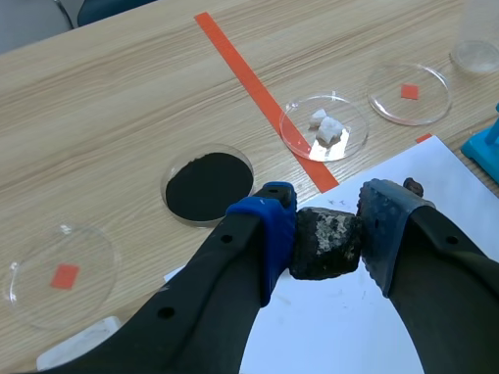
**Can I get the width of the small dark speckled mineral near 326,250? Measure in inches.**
approximately 0.9 inches

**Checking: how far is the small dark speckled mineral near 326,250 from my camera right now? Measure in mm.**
approximately 127 millimeters

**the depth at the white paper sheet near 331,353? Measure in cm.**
approximately 28.7 centimeters

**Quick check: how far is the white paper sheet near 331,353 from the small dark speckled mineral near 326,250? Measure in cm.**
approximately 18.7 centimeters

